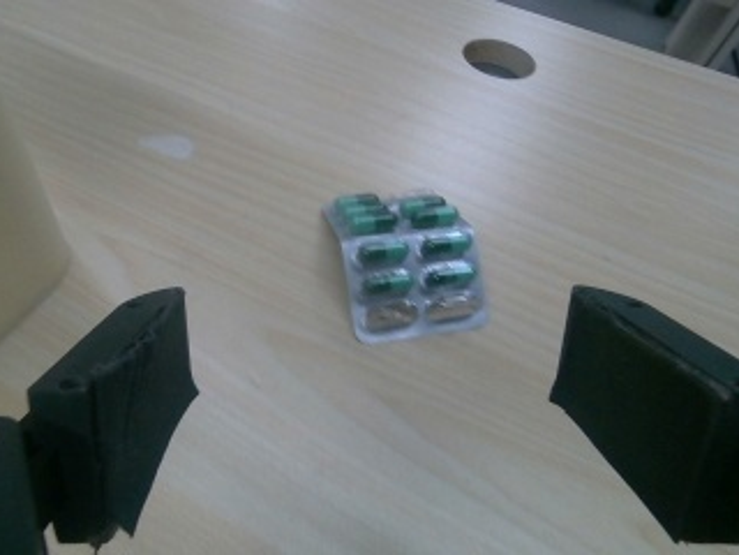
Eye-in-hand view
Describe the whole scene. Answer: A light wood-grain table fills most of the view, with a blister pack lying near the middle. Two dark gripper fingers reach in from the left and right sides, and a pale beige object is partly visible at the left edge. Toward the back, the tabletop has a hole in it, and a bit of the floor shows beyond the table's edge.
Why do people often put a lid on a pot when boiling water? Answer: The lid traps heat, so the water boils faster.
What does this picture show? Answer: A blister pack of green capsules lies on a light wooden table between two dark gripper fingers.
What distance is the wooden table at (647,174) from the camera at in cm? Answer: 29.5 cm
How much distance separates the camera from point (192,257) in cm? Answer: 21.1 cm
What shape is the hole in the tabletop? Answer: Round
